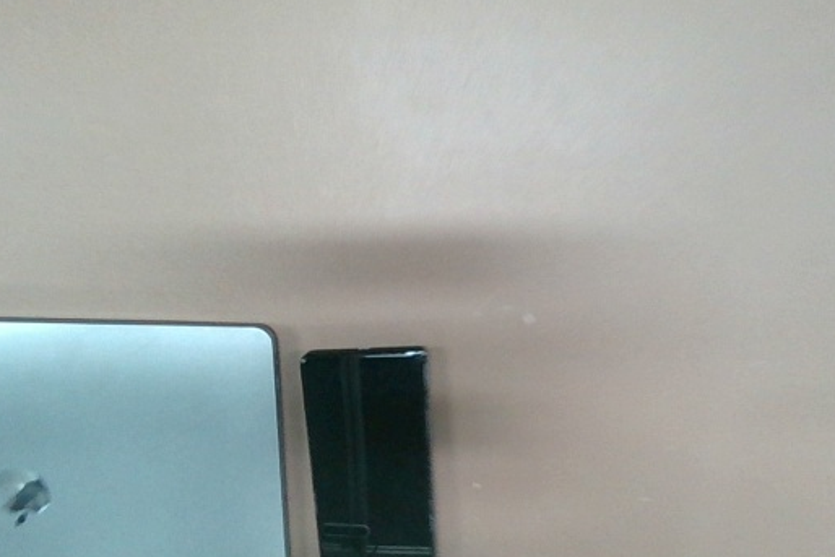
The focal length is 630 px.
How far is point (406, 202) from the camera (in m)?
0.334
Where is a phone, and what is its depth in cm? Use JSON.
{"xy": [369, 471], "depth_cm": 37.2}
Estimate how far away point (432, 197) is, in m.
0.334
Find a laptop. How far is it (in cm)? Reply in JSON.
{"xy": [109, 478], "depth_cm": 36.9}
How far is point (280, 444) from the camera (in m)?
0.366
